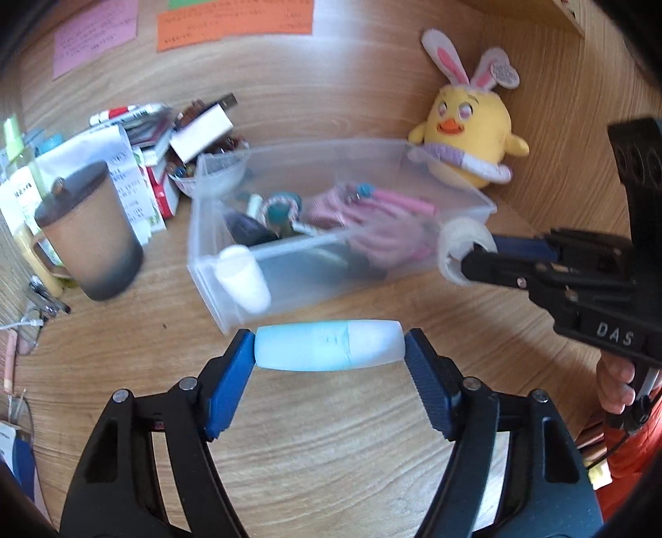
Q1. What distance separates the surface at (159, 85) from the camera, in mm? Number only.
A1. 210

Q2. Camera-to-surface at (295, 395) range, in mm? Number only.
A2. 154

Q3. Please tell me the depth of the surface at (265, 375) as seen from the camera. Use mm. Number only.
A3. 161

